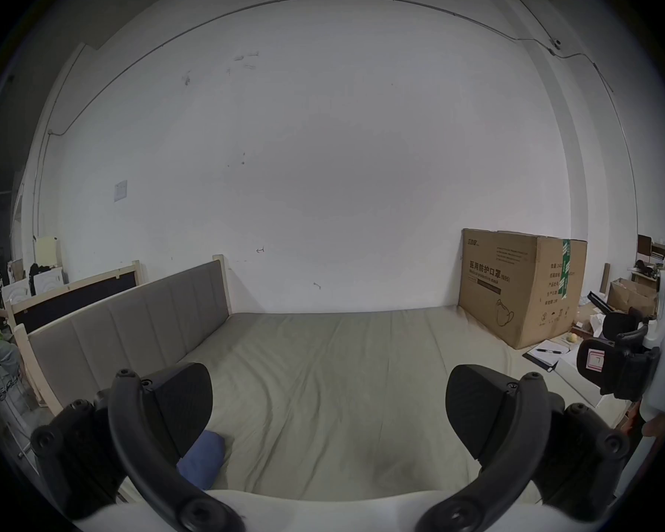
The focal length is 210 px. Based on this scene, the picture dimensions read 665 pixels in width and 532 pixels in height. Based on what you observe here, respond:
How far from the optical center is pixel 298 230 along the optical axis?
1.183m

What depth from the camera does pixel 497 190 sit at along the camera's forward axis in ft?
3.514

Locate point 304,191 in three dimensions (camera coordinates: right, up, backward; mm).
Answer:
(-160, 423, -1140)

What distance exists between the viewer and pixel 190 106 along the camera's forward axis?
1021 mm

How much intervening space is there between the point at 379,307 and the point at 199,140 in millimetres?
1630

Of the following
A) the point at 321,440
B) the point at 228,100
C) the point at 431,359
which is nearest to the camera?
the point at 321,440

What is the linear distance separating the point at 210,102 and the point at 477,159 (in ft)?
6.106

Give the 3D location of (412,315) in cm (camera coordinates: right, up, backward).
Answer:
(45.8, -28.4, -113.4)

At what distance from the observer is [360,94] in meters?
1.005

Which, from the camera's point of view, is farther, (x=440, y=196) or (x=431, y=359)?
(x=440, y=196)

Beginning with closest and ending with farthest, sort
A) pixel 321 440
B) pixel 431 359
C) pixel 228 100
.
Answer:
1. pixel 321 440
2. pixel 431 359
3. pixel 228 100

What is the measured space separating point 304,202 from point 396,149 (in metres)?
0.619

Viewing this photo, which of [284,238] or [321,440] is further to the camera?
[284,238]

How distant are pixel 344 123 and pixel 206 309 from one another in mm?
1295

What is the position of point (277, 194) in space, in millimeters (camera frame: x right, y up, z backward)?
(-315, 412, -1147)

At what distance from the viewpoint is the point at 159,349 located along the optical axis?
59.7 cm

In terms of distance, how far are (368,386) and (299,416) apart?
0.241m

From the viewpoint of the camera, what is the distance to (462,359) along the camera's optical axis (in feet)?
2.224

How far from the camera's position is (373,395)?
1.875ft

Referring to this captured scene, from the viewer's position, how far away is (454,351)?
73.7 cm

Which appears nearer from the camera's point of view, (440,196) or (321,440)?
(321,440)

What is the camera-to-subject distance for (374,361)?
29.55 inches

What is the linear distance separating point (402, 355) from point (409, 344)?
9.2 cm
